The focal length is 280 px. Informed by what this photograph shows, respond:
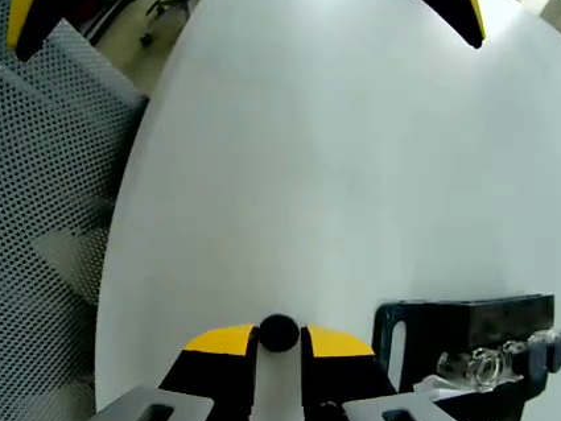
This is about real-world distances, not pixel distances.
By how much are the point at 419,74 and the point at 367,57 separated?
0.157 ft

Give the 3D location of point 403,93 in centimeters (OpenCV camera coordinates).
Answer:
(9.6, -9.0, 18.9)

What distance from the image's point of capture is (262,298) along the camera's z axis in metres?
0.139

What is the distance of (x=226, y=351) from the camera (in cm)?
8.1

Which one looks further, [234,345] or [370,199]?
[370,199]

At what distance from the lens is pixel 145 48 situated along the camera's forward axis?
3.728 feet

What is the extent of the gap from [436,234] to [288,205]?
0.094 meters

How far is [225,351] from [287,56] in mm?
201

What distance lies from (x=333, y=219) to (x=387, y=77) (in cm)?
13.0

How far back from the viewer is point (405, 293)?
14.2cm

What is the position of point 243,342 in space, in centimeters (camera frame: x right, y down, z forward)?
(-1.3, 4.6, 8.9)

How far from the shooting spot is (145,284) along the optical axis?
0.138 m

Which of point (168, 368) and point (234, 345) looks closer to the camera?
point (234, 345)

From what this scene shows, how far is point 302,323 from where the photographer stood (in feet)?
0.446

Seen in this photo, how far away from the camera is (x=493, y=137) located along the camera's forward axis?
184 mm

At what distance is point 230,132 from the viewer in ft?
0.554

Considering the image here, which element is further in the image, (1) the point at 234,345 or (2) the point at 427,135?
(2) the point at 427,135
